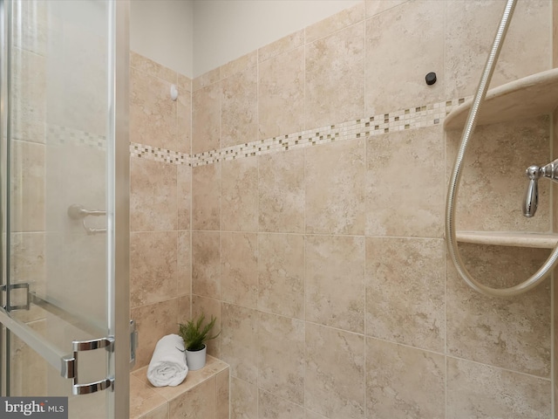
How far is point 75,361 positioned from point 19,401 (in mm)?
473

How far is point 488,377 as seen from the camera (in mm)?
812

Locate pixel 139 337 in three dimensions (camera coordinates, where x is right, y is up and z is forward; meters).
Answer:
(-0.68, -0.62, 1.37)

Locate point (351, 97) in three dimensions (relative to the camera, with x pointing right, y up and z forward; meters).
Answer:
(0.27, 0.42, 1.06)

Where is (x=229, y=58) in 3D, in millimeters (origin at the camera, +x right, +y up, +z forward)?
(-255, 777, 1452)

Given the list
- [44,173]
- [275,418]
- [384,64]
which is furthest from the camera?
[275,418]

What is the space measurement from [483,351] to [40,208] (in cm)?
128

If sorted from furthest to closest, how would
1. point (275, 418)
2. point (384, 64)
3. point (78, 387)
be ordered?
1. point (275, 418)
2. point (384, 64)
3. point (78, 387)

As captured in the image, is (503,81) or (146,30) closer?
(503,81)

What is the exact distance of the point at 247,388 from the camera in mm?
1334

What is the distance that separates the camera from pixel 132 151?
53.1 inches

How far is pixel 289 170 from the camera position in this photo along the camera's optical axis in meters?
1.22

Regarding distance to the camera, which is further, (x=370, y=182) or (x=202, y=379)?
(x=202, y=379)

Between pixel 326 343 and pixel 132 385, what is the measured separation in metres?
0.89

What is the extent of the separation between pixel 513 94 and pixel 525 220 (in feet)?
1.16

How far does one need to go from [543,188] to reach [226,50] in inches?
56.9

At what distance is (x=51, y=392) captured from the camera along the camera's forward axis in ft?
2.14

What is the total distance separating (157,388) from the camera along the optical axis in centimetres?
122

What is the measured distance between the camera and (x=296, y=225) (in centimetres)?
119

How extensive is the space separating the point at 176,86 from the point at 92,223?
1.20m

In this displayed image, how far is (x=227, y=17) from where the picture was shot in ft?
4.83

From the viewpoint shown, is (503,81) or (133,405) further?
(133,405)

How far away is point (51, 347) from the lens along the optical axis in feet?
2.02
